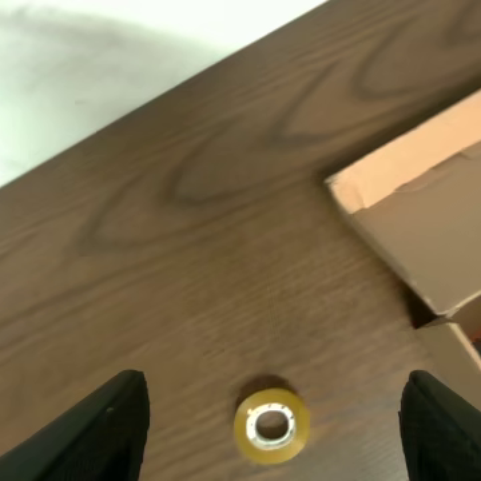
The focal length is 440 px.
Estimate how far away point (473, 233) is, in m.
0.29
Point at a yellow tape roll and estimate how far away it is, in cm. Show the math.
Location: (271, 449)
Edge pixels: (234, 426), (309, 426)
Span in pixels = 309 - 234 = 75 px
True span ≈ 5.7 cm
Distance from the camera = focal length × true span / span in pixels = 440 × 5.7 / 75 = 33.4 cm
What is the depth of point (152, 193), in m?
0.41
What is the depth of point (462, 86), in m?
0.40
